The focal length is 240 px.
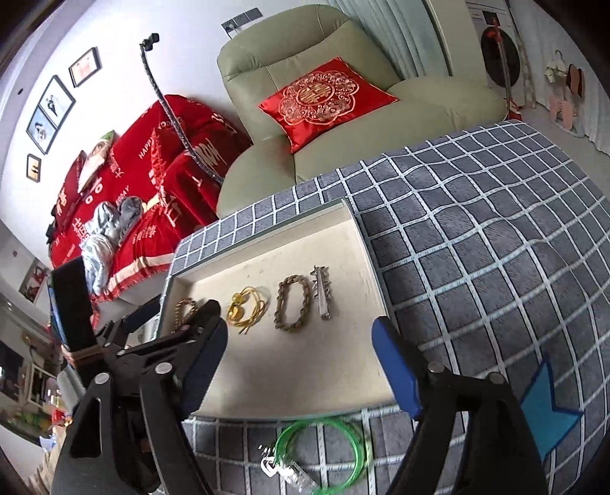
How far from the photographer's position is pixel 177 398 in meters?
0.06

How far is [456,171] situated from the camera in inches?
9.37

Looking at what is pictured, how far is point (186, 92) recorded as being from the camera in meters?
1.11

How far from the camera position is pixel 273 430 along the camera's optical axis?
0.561ft

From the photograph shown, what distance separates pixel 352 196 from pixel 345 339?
0.19 m

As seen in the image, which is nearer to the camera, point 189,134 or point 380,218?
point 380,218

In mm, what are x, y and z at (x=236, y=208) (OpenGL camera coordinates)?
(-159, 132, -575)

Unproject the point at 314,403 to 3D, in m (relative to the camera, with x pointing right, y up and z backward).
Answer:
(0.013, -0.121, -0.172)

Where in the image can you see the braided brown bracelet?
[292, 307]

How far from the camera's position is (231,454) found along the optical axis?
0.550 feet

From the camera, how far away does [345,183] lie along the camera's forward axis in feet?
1.07

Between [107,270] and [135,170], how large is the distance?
675mm

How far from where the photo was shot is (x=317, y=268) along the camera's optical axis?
24.5cm

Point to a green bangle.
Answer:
[324, 449]

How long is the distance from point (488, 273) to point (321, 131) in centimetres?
66.5

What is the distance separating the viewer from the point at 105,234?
1080 millimetres

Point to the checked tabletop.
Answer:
(477, 248)

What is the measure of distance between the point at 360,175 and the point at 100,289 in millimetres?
1495

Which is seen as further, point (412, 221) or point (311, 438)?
point (412, 221)

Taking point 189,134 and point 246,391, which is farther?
point 189,134

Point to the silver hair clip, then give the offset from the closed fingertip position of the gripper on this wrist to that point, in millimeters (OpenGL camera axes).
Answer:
(323, 292), offset (23, 5, -96)
